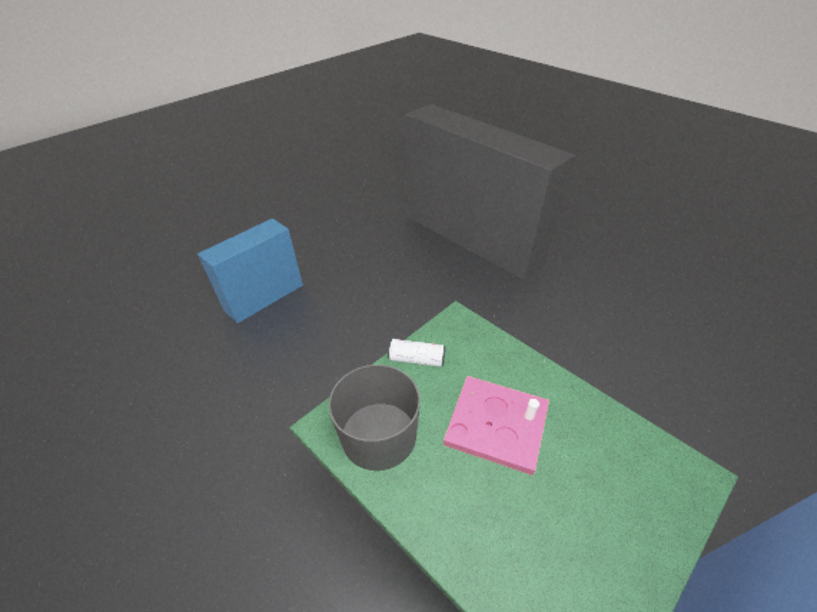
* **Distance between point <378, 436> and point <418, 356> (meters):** 0.212
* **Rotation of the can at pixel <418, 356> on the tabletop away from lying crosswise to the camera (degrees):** 10
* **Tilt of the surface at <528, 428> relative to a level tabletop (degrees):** 0
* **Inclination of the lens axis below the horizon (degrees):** 44
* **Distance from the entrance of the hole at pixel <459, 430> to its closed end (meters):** 0.010
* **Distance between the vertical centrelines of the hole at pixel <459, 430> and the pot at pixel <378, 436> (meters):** 0.170
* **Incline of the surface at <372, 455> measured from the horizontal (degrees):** 87
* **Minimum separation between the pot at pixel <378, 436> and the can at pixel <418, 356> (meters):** 0.109
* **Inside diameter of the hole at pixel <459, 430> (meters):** 0.035
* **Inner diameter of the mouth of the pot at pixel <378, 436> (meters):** 0.167
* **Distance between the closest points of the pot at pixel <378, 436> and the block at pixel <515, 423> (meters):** 0.057
